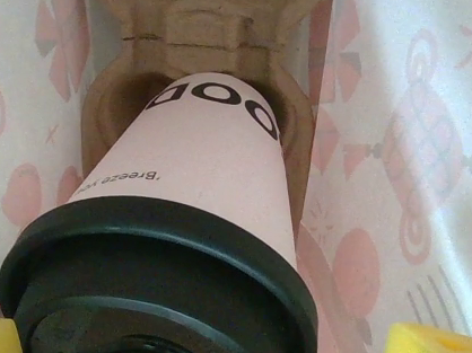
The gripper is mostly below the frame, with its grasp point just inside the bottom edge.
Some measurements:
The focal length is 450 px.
(1) how far do the fingers have to go forward to get to the brown cardboard carrier
Report lengths in cm. Round it. Answer in JSON.
Solution: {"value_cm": 13}
(2) Is the gripper's aim off the brown cardboard carrier by no more than 3 centimetres? Answer in JSON.
Solution: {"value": false}
